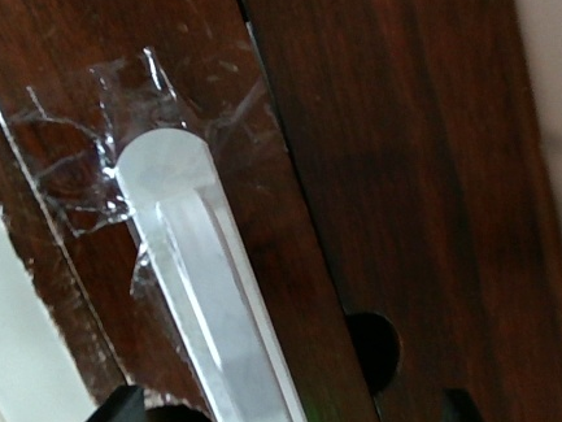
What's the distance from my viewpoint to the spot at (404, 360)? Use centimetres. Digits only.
21.5
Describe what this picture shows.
A pale, round-ended strip lies over dark brown wood-look panels, with crinkled clear plastic film or tape around its upper end.
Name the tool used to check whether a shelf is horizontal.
A spirit level
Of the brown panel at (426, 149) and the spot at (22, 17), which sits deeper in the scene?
brown panel at (426, 149)
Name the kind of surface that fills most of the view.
Dark brown wood-grain panels
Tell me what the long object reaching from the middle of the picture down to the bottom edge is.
It is a long, pale white or translucent strip with a rounded end, possibly plastic.
